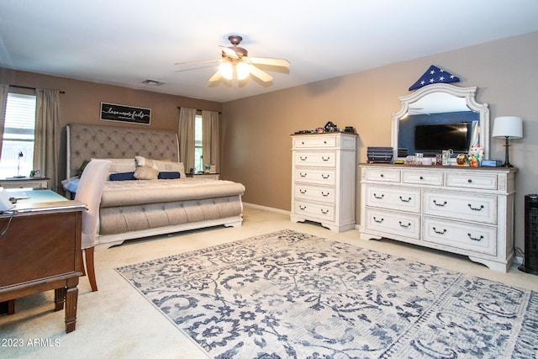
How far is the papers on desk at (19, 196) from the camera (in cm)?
251.2
